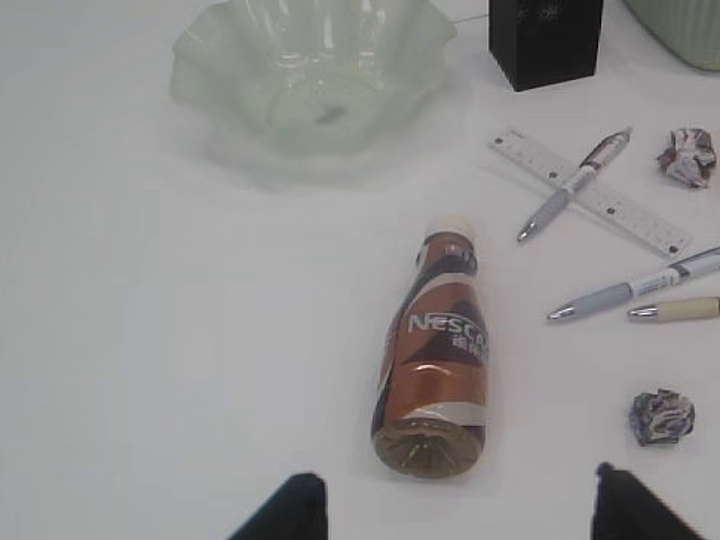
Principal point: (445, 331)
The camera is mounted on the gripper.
Q1. so where's the coffee bottle relative to the camera? x, y, z please, in millimetres, axes x right, y down, z forward.
A1. (-6, 26, 356)

